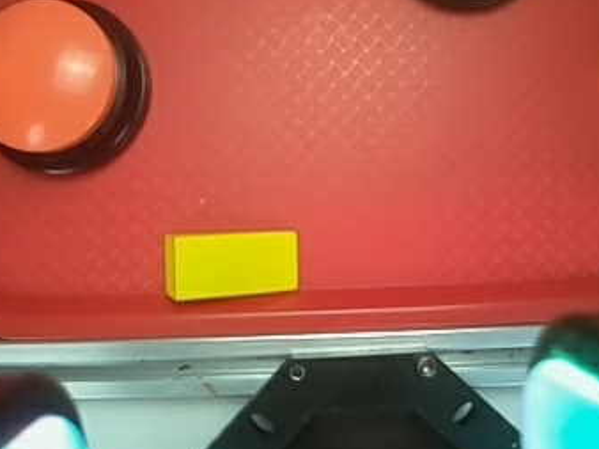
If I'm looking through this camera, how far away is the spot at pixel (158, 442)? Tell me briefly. Its depth is about 28.9 centimeters.
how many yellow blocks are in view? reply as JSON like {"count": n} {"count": 1}
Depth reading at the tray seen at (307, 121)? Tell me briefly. Approximately 28.7 centimeters.
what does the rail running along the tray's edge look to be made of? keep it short silvery metal
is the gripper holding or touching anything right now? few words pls nothing, it's empty
